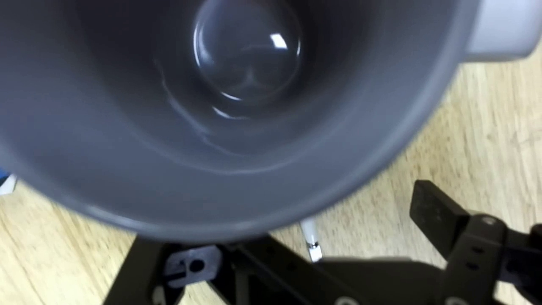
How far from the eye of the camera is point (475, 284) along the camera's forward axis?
0.076 meters

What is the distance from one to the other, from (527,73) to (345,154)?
6.75 inches

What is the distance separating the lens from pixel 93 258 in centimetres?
19.9

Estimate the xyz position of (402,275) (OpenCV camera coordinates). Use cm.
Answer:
(3.7, 3.5, 8.9)

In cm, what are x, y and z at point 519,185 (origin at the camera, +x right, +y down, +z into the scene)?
(14.5, 1.8, 18.3)

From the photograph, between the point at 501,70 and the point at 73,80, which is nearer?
the point at 73,80

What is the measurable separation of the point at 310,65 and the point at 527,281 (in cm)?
12.5

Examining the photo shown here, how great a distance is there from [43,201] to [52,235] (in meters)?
0.023

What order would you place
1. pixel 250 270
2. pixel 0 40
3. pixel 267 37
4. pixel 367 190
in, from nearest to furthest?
pixel 0 40
pixel 250 270
pixel 267 37
pixel 367 190

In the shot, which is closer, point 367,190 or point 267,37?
point 267,37

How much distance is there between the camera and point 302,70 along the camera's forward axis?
16.2cm

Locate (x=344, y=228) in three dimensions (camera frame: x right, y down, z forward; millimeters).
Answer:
(44, 45, 191)

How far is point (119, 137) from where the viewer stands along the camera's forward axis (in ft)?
0.248

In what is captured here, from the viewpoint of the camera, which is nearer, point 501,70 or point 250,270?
point 250,270

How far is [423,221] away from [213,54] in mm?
134

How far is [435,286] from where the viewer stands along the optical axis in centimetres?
8.3

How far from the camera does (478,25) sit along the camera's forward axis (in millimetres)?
65

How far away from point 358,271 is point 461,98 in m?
0.130

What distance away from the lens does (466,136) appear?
17.6cm

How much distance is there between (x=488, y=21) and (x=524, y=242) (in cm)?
8.8

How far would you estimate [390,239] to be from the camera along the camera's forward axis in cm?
19.3

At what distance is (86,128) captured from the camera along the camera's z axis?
0.069 meters

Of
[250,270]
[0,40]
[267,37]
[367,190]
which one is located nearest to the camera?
[0,40]
